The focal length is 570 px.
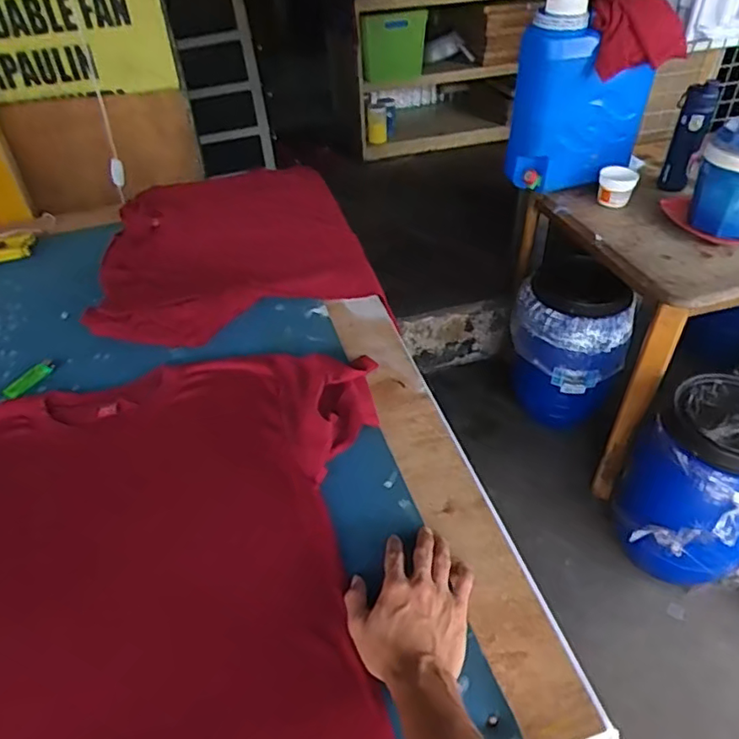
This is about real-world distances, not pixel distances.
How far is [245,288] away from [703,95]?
1187 millimetres

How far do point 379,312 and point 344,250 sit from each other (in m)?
0.19

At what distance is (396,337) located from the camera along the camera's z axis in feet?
2.95

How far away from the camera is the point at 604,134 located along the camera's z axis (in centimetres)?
143.8

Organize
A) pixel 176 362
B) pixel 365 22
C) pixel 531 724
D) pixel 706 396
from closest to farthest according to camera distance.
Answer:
pixel 531 724 < pixel 176 362 < pixel 706 396 < pixel 365 22

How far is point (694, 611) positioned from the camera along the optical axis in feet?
4.63

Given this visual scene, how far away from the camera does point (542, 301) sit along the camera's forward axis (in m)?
1.57

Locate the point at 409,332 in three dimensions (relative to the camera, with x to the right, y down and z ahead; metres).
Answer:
(0.136, -0.125, 1.940)

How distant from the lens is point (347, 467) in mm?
685

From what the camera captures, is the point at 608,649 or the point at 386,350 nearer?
the point at 386,350

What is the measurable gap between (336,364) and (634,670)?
3.471 feet

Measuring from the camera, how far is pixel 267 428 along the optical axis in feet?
2.54

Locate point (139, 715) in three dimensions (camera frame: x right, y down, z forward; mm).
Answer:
(-200, 302, 496)

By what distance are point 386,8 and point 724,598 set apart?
8.069 feet

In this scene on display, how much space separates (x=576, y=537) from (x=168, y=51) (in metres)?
1.66

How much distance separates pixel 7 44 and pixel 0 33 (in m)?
0.03

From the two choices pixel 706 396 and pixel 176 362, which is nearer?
pixel 176 362

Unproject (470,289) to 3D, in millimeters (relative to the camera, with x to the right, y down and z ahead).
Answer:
(342, -270, 1931)

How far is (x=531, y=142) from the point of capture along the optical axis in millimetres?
1462

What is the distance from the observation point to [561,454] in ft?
6.39

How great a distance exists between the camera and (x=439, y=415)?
0.76 m

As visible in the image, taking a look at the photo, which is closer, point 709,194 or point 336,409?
point 336,409

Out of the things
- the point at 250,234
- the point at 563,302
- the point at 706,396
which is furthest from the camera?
the point at 563,302
